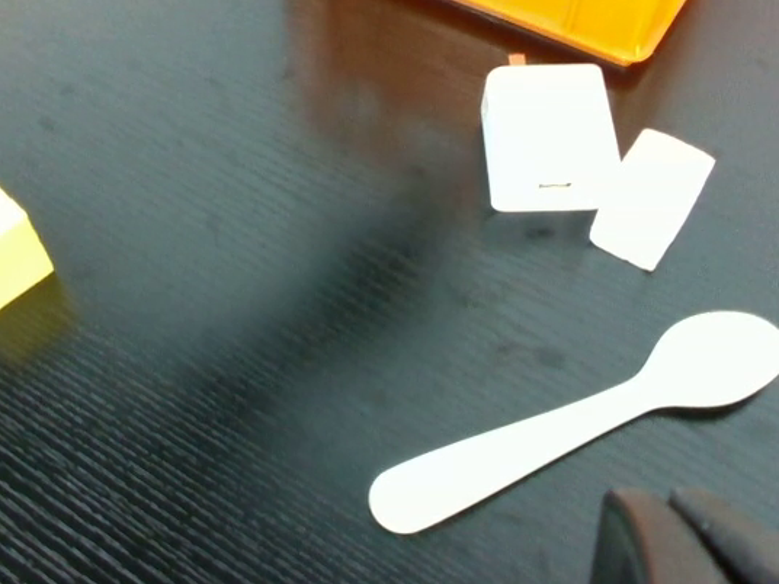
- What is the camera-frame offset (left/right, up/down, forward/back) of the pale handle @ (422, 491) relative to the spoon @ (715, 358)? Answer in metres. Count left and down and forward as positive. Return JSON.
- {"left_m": 0.107, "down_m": 0.044, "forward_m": -0.021}
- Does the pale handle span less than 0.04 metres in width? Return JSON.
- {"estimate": true}
